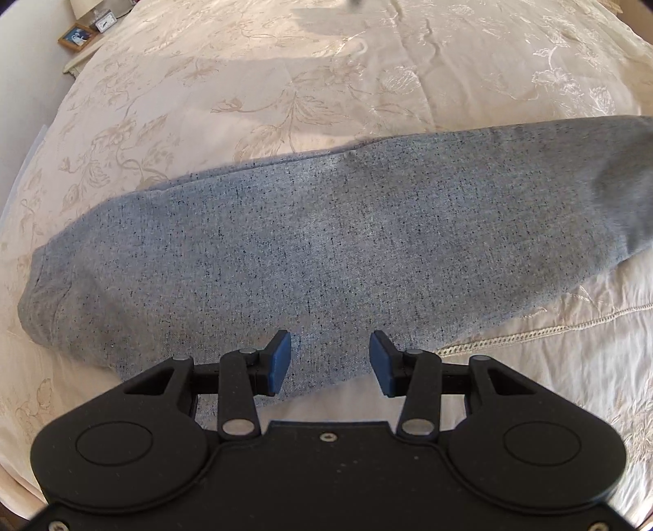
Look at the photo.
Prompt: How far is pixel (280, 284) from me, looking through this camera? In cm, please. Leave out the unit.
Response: 23.9

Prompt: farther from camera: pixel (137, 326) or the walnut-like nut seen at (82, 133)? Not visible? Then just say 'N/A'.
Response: N/A

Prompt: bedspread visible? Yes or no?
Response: Yes

